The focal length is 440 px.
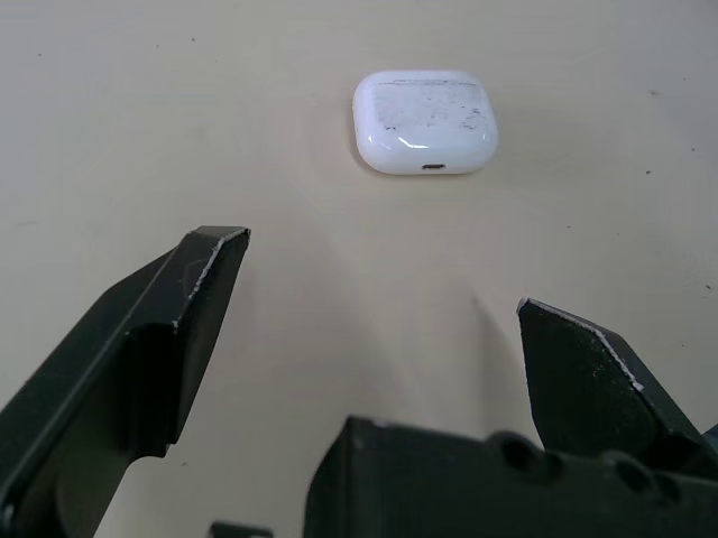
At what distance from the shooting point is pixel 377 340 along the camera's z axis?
11.5 centimetres

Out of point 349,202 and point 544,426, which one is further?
point 349,202

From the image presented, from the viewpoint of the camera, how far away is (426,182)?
0.14m

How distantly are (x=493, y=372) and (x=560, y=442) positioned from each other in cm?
3.0

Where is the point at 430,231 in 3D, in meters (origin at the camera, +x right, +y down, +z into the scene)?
(0.021, -0.011, 0.131)

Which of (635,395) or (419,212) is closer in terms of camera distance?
(635,395)

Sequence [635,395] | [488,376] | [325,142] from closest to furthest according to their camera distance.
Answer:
[635,395] → [488,376] → [325,142]

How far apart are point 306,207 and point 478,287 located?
5.5cm

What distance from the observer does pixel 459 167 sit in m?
0.14

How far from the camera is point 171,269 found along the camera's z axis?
7.0 cm

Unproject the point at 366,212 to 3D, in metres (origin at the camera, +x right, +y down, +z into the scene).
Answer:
(0.002, -0.017, 0.133)

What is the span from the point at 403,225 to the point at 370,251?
0.01 metres

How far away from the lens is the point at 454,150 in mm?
137

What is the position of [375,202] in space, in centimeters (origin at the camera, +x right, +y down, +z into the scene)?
(0.5, -2.1, 13.4)

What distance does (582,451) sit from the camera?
7.7cm

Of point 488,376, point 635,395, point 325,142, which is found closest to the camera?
point 635,395

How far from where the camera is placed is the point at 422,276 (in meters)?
0.12

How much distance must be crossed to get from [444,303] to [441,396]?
2.6 cm

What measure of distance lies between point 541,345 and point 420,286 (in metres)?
0.04

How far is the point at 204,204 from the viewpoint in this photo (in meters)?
0.13

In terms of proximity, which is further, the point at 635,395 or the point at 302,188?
the point at 302,188

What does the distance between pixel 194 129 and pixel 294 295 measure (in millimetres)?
74

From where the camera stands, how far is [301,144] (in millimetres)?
145
